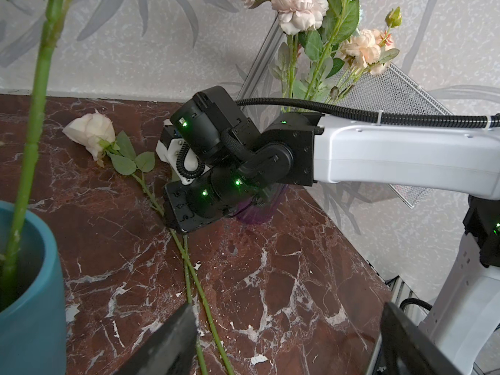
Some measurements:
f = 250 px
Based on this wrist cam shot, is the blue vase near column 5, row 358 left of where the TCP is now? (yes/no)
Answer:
yes
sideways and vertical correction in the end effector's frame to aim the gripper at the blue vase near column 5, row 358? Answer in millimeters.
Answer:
left by 138 mm, then down by 43 mm
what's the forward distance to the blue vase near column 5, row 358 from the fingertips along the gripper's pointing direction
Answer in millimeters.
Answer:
~12 mm
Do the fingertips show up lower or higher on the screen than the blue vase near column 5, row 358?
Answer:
higher
